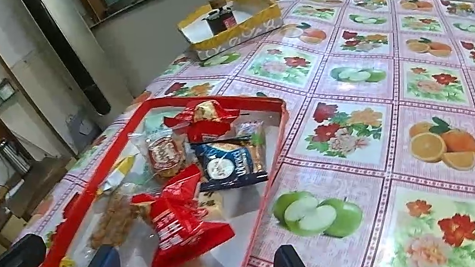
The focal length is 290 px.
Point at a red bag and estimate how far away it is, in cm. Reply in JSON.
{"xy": [185, 236], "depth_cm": 20.1}
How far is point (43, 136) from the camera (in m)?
1.948
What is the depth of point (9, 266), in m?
0.116
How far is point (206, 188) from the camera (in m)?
0.248
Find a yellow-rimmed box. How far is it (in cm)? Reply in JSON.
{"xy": [258, 16], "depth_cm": 44.7}
